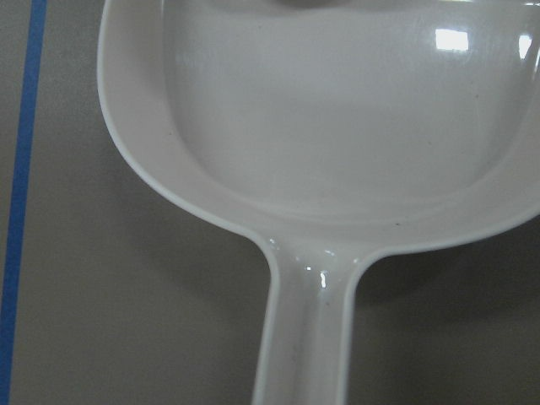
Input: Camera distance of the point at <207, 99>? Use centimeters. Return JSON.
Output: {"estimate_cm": 22}
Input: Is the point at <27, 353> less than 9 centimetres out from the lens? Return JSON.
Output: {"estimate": false}
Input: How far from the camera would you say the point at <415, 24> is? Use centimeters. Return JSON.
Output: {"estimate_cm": 21}
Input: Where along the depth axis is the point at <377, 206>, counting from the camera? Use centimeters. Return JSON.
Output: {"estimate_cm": 20}
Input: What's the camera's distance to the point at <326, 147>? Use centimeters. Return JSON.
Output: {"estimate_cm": 21}
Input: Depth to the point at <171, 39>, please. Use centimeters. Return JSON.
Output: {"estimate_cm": 23}
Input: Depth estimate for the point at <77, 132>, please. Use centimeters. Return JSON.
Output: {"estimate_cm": 23}
